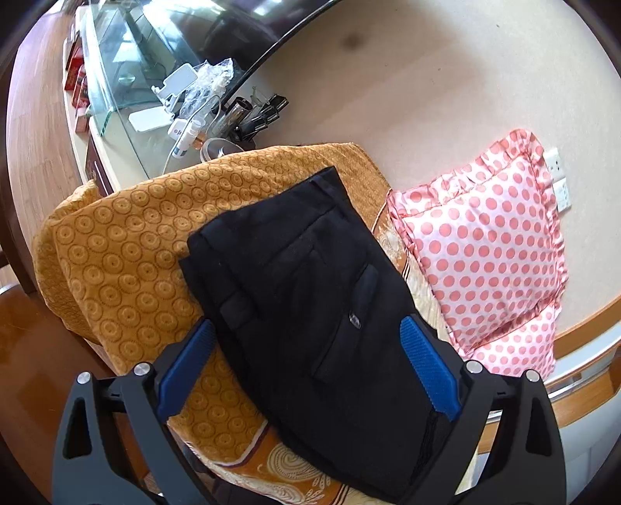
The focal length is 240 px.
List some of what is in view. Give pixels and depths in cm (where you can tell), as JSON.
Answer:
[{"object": "orange blanket", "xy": [128, 264], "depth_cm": 9.2}, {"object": "glass TV stand", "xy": [128, 89]}]

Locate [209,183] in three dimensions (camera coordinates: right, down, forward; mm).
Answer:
(-67, -48, 146)

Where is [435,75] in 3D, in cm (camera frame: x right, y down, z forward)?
(30.2, -43.2, 39.2)

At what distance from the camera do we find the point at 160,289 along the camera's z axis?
101mm

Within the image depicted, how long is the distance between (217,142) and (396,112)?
439 millimetres

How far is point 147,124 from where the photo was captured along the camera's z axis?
1.249 feet

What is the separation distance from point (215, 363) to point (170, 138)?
519 millimetres

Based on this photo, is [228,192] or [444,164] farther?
[444,164]

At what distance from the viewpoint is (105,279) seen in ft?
0.261

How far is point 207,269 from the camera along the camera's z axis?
0.104 meters

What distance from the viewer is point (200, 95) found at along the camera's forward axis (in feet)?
1.332

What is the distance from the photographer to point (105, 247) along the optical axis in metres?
0.084

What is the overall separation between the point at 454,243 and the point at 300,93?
54.2cm

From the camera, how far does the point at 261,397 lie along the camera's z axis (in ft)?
0.357

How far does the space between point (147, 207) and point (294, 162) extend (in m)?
0.171

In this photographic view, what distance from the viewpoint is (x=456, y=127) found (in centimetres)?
43.4

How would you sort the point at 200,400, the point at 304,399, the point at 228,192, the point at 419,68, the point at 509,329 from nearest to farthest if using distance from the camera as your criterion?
1. the point at 200,400
2. the point at 304,399
3. the point at 228,192
4. the point at 419,68
5. the point at 509,329

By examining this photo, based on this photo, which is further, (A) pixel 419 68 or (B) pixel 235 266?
(A) pixel 419 68
